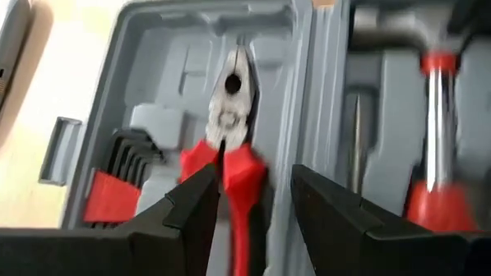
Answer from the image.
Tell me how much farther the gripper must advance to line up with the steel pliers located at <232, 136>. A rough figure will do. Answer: 1 inch
